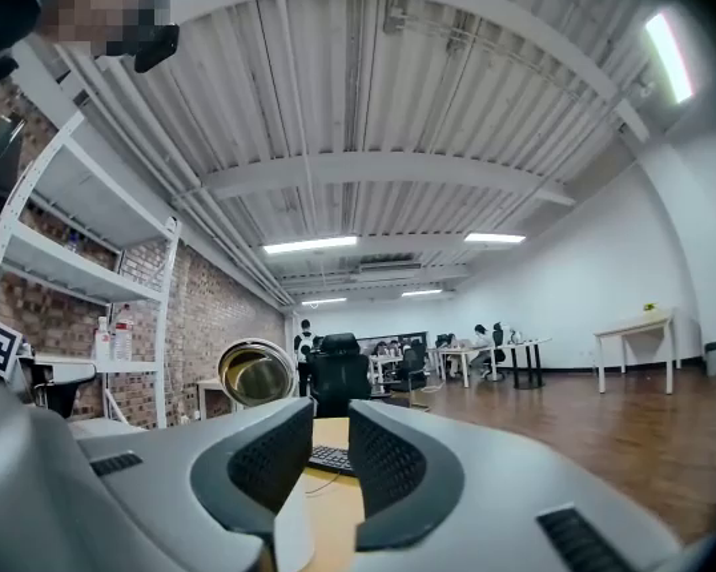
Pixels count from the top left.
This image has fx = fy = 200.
From where the picture was taken, the spot at pixel (x=332, y=200) is about 2.5 m away.
The depth at the spot at pixel (x=265, y=317) is 4.2 m.
Along the camera's viewing axis, the spot at pixel (x=450, y=214) is 3.0 m out.
Measured point to point, the spot at pixel (x=450, y=214) and the spot at pixel (x=252, y=196) are 2.8 m apart.
From the spot at pixel (x=265, y=317) to the spot at pixel (x=502, y=321) it is 5.2 m.
The distance between the lens and the spot at pixel (x=252, y=196) is 2.1 m.
Depth comparison of the spot at pixel (x=196, y=178) and the spot at pixel (x=502, y=321): the farther is the spot at pixel (x=502, y=321).
In camera coordinates, the spot at pixel (x=326, y=459) has a depth of 0.4 m.
